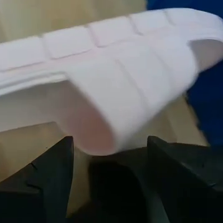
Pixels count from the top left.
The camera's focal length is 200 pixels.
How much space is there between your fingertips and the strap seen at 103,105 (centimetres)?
2.4 cm
